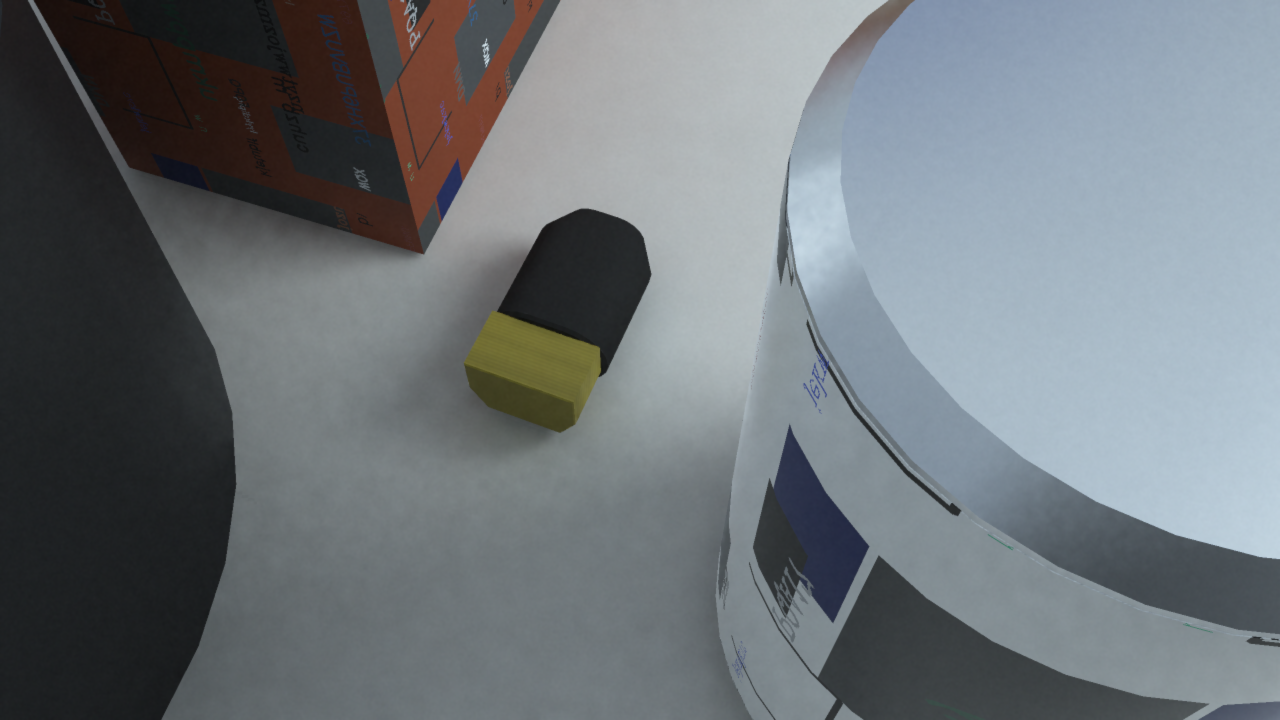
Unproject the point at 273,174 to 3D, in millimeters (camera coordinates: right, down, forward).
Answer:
(-69, -35, 222)

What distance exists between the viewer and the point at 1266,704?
0.327 feet

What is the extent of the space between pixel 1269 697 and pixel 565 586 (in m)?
0.118

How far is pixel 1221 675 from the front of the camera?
92 mm

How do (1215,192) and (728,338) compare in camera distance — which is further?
(728,338)

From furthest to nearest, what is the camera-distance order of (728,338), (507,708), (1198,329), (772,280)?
(728,338) > (507,708) > (772,280) > (1198,329)

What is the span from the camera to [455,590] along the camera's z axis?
0.195 meters

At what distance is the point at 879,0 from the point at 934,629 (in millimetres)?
192

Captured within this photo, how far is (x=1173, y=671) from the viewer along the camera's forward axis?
0.093 meters

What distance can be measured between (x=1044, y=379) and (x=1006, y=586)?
0.017m

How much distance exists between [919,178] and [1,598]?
111 mm

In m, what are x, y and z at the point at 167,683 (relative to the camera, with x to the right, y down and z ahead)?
(-0.073, 0.050, 0.183)

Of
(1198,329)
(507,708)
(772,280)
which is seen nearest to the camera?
(1198,329)

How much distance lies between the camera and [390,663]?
0.619 feet

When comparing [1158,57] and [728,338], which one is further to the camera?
[728,338]

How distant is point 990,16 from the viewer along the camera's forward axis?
109mm

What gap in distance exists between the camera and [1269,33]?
108mm

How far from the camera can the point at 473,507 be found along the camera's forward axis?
202 millimetres

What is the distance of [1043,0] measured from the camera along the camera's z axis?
11.0cm

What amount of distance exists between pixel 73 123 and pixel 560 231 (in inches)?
3.37

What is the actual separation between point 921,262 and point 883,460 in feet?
0.053

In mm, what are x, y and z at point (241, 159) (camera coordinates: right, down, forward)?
(-75, -38, 221)

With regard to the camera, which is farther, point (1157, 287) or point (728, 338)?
point (728, 338)
